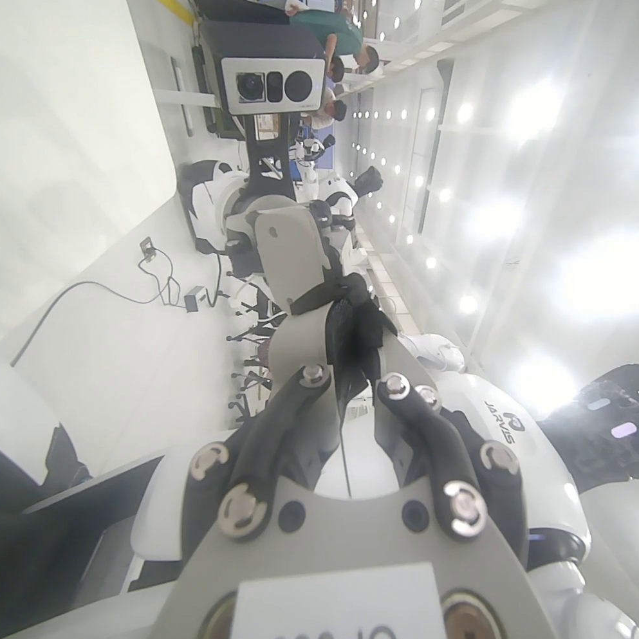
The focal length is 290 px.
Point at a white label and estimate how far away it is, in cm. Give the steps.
Pixel: (387, 610)
Edge pixels: (235, 608), (440, 608)
Size in the image = 440 - 235 = 205 px
Real size ≈ 3.4 cm
Depth = focal length × real size / size in the image = 290 × 3.4 / 205 = 4.8 cm
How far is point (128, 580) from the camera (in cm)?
49.1
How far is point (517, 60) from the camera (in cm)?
436.5
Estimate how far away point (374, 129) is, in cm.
688.5
